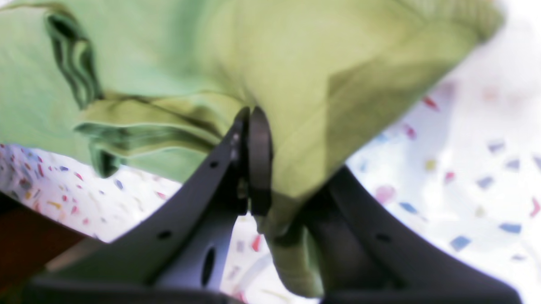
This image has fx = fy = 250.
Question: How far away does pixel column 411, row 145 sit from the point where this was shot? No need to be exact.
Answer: 13 cm

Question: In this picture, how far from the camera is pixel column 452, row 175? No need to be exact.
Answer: 13 cm

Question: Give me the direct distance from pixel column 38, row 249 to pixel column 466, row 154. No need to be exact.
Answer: 106 cm

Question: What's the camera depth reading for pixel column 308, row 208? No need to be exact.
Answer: 9 cm

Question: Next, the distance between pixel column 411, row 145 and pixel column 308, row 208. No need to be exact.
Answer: 8 cm

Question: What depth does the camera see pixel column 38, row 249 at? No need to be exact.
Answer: 75 cm

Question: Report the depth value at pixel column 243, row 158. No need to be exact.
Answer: 9 cm

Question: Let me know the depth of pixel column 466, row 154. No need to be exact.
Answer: 12 cm

